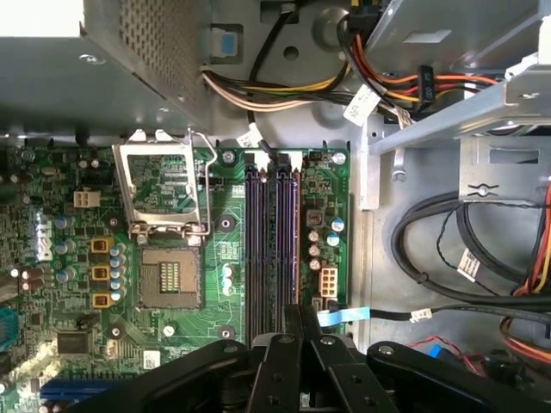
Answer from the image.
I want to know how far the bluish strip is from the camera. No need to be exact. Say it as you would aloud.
nine inches

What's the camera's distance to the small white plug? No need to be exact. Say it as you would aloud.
eight inches

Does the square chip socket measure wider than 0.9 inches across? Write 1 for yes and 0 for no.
1

